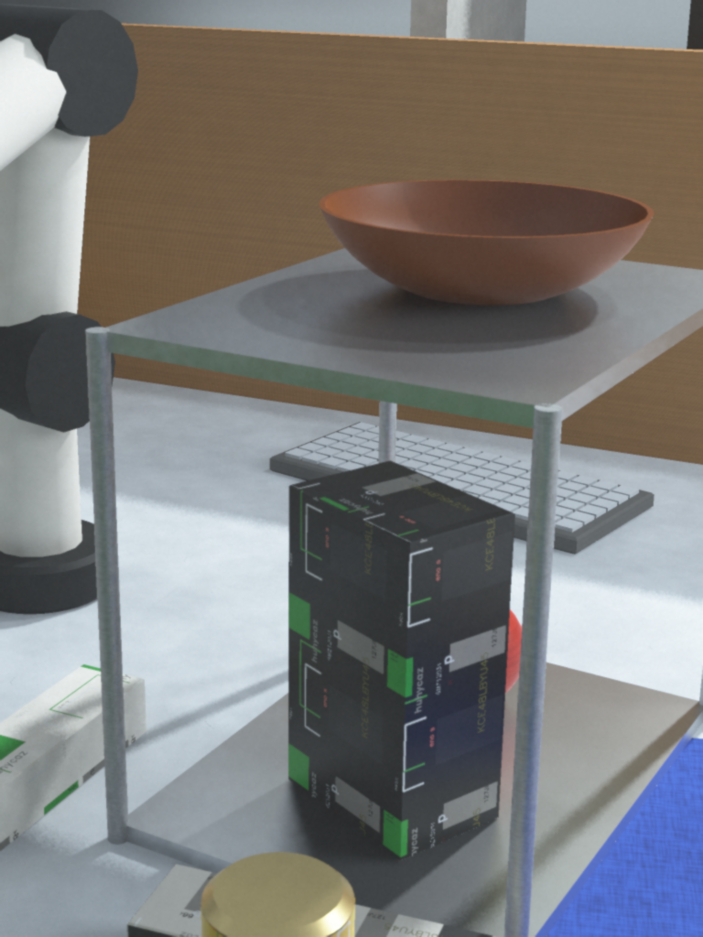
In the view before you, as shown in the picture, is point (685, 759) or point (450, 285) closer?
point (450, 285)

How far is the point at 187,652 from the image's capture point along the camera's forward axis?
3.280ft

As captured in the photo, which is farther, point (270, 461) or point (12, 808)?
point (270, 461)

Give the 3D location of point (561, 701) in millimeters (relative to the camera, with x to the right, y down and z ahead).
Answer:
(126, 140, 924)

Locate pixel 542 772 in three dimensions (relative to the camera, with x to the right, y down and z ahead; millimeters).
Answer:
(105, 167, 846)

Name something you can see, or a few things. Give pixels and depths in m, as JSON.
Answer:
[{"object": "bowl", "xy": [485, 257], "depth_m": 0.714}]

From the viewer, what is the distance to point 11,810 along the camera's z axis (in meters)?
0.786

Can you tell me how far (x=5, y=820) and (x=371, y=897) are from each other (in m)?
0.193

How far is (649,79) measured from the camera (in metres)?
1.285

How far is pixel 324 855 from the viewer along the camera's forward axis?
2.519ft

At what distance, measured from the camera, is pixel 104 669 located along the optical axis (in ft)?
2.486

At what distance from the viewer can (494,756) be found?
785 mm

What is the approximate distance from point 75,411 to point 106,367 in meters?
0.328

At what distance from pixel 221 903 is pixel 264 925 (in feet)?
0.064

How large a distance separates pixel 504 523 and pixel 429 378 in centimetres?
12.8

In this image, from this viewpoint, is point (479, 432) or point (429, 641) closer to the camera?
point (429, 641)

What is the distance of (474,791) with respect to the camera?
30.83 inches

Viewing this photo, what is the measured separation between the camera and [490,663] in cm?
76.3
